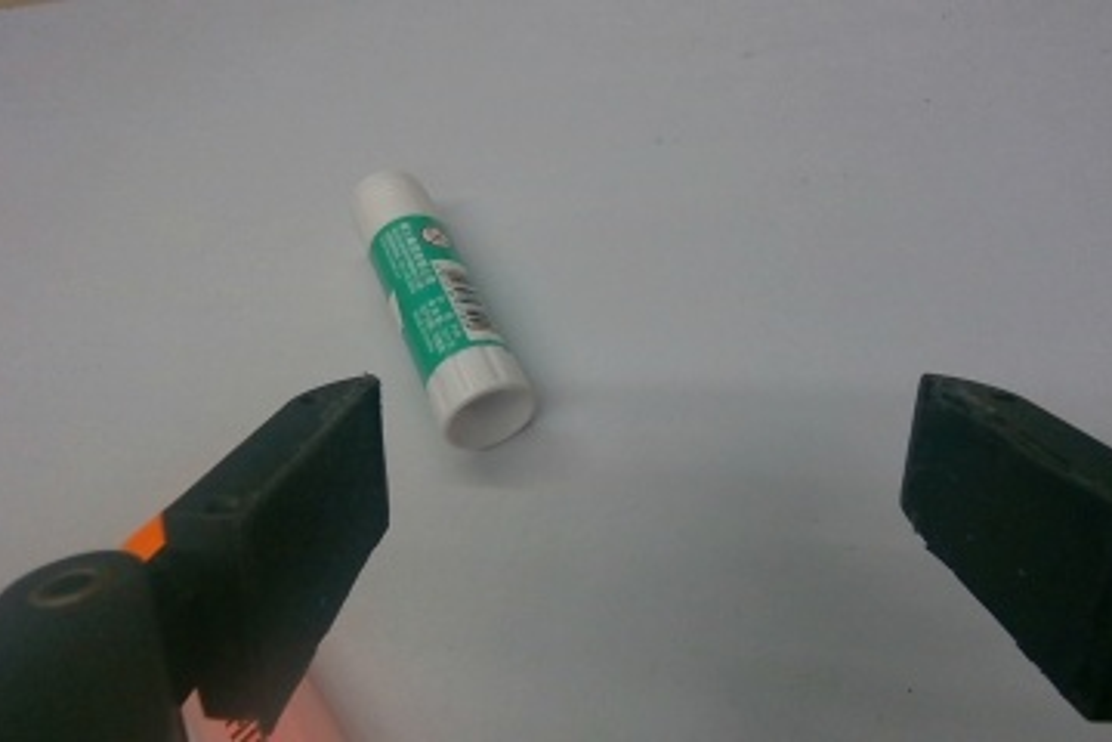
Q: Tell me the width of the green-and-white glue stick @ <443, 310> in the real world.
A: 23 mm
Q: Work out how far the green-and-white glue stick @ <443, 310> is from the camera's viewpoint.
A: 176 mm
